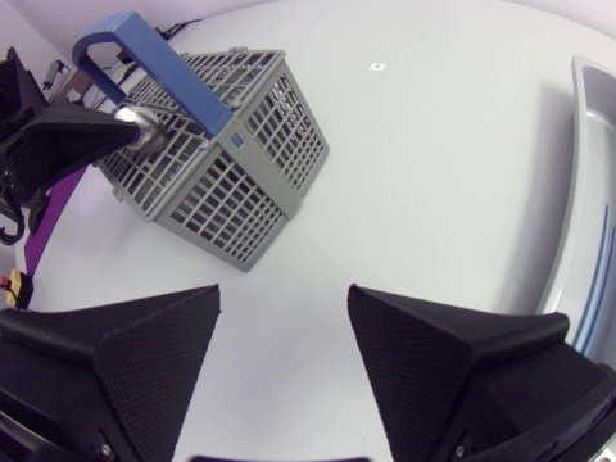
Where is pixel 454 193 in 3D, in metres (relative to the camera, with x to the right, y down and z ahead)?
(0.120, -0.029, 0.215)

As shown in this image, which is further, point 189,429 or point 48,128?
point 189,429

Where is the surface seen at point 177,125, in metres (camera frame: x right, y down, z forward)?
(-0.098, -0.080, 0.194)

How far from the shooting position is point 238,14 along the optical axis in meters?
0.581

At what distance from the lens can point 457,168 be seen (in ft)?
0.728

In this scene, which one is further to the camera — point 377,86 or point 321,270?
point 377,86

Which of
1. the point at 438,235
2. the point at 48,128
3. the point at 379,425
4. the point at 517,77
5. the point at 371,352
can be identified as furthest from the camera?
the point at 517,77

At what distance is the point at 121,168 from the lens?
0.650ft

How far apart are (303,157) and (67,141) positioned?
188mm

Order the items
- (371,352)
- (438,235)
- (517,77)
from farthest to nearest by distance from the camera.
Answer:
(517,77) → (438,235) → (371,352)

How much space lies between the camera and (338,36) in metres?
0.366

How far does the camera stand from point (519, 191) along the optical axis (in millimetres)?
192

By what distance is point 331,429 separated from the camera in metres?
0.176

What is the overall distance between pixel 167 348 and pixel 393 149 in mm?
244

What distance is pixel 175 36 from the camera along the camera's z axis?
72.8cm

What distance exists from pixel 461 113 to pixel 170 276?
345 mm

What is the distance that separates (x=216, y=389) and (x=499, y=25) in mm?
553

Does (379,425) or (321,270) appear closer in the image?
(379,425)

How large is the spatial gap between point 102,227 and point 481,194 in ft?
1.687

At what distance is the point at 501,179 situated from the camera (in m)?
0.203

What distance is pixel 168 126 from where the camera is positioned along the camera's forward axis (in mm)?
195

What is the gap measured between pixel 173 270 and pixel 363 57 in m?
0.347

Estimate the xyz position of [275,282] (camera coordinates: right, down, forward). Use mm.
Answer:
(-27, 44, 242)
